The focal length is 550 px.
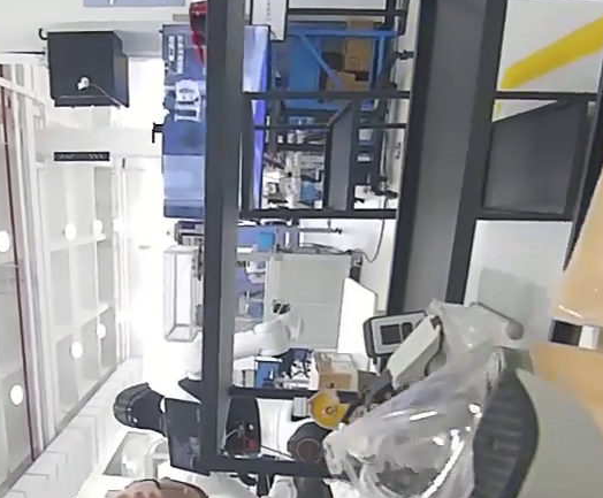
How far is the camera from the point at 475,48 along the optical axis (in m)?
0.752

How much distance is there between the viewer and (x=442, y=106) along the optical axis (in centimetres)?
90.5

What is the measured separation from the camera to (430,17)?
100.5 centimetres

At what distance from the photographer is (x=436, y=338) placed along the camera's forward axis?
0.353 metres

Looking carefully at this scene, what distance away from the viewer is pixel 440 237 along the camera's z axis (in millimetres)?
841

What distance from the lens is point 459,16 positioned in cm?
83.7

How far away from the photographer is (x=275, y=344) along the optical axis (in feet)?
5.426

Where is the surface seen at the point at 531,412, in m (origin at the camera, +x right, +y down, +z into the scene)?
(0.037, 0.027, 0.092)

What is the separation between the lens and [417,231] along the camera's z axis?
3.317ft

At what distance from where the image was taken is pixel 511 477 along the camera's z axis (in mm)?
85

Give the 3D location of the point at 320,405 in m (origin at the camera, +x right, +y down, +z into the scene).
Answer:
(0.030, 0.233, 0.803)
